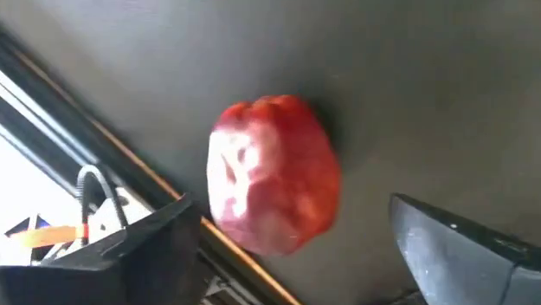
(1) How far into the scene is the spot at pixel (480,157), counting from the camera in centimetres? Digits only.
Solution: 13.6
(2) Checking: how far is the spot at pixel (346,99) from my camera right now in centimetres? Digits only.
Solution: 14.5
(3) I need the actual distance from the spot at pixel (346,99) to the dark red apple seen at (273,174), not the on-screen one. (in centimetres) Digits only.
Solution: 5.7
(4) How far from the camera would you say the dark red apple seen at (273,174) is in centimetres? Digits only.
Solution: 12.5
